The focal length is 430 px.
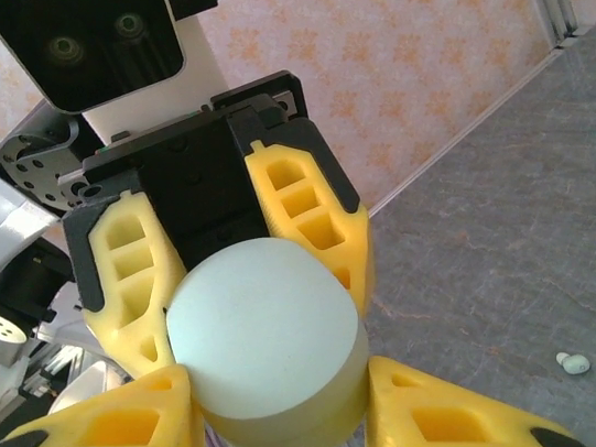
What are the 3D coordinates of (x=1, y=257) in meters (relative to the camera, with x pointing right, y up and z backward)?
(-0.258, -0.029, -0.365)

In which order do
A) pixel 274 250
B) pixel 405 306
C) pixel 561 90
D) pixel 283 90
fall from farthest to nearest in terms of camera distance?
pixel 561 90, pixel 405 306, pixel 283 90, pixel 274 250

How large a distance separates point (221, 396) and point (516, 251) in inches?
21.06

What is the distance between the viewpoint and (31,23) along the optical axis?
0.333 feet

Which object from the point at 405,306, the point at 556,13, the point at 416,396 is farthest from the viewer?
the point at 556,13

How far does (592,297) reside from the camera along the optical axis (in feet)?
1.466

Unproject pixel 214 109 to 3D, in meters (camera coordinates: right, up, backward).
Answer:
(-0.032, 0.043, -0.162)

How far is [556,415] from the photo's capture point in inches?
15.70

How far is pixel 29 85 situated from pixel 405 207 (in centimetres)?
59.9

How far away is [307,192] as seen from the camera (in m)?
0.131

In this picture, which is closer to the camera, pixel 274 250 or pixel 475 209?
pixel 274 250

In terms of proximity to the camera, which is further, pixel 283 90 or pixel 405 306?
pixel 405 306

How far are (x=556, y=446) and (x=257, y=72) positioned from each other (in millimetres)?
687

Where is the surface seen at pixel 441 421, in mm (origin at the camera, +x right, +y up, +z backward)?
(24, -33, -72)

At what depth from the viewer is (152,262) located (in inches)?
4.74

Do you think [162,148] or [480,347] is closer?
[162,148]

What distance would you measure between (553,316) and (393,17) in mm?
520

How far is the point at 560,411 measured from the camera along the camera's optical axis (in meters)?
0.400

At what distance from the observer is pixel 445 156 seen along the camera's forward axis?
0.742m

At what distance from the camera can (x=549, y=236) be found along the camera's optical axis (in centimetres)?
52.3

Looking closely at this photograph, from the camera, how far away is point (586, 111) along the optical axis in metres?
0.614

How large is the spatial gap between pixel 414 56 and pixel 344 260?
28.65 inches

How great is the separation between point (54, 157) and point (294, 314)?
214 millimetres
